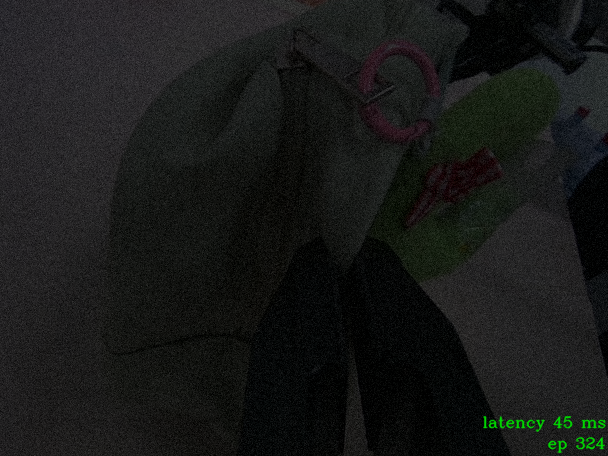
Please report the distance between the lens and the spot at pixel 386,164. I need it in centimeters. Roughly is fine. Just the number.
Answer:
9
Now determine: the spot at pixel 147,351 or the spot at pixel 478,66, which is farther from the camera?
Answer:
spot at pixel 478,66
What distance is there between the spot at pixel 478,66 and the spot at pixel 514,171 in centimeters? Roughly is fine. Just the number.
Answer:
20
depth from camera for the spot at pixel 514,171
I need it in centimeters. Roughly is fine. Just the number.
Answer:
11
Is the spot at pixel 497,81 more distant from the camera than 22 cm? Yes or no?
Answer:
No.
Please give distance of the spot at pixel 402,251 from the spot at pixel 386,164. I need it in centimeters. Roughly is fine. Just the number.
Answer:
3
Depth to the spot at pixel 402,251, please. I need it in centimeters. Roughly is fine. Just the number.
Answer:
11
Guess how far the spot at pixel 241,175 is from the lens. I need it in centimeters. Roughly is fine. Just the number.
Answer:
10
